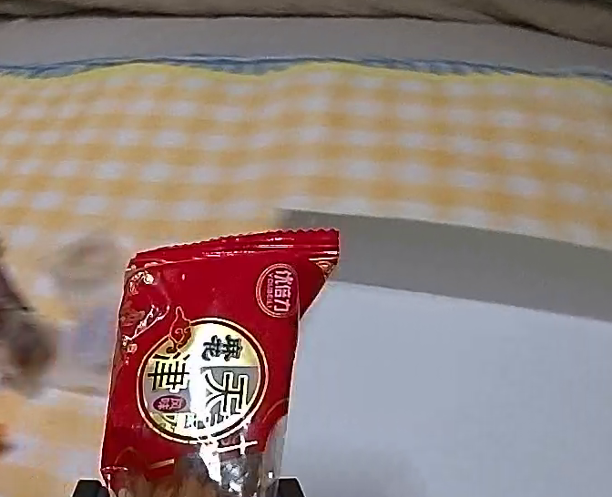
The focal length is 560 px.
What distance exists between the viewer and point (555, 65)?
54.9cm

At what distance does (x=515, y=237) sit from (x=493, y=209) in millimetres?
81

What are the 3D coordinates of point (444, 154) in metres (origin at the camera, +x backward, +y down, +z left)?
(-0.402, -0.070, -0.102)

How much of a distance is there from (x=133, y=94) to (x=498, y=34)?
41.0 cm

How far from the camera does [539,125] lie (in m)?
0.421

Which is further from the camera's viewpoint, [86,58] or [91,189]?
[86,58]

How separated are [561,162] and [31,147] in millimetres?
433

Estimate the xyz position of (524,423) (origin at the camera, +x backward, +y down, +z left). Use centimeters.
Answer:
(-25.8, 8.1, -11.2)

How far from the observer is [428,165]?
0.395m

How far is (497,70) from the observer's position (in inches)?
18.84

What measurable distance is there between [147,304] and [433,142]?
13.08 inches

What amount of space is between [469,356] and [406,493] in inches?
3.28

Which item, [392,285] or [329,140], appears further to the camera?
[329,140]

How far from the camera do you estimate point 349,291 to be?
321mm

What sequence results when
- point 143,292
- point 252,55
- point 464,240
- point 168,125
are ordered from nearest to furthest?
point 143,292 → point 464,240 → point 168,125 → point 252,55

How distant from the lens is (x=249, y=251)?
0.125 meters

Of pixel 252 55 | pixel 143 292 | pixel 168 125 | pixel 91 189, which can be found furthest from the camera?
pixel 252 55

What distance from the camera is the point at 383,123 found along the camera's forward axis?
0.430 metres

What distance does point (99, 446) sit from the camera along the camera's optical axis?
261mm

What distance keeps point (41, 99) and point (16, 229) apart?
188 millimetres

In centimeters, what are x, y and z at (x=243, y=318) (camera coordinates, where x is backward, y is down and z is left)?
(-11.6, 1.4, 1.3)

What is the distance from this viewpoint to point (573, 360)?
0.919ft

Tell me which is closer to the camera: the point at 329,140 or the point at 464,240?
the point at 464,240
